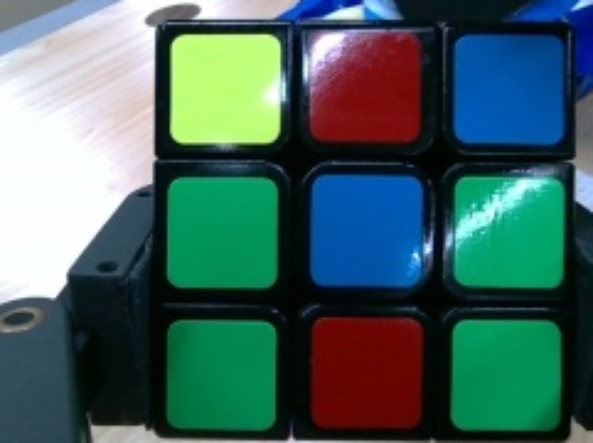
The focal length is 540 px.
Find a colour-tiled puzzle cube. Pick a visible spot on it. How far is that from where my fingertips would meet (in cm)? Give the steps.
Where the fingertips would meet: pixel (335, 218), depth ~ 11.2 cm
Colour-tiled puzzle cube: pixel (362, 301), depth ~ 8.0 cm
Ahead = object depth - fingertip depth = 8.0 - 11.2 = -3.2 cm
Right of the fingertips ~ 0.1 cm
Down from the fingertips ~ 1.2 cm
Total distance = sqrt(ahead**2 + right**2 + down**2) = sqrt((-3.2)**2 + 0.1**2 + 1.2**2) = 3.4 cm
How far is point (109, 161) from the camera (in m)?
0.302
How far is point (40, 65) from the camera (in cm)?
42.2
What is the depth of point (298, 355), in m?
0.080
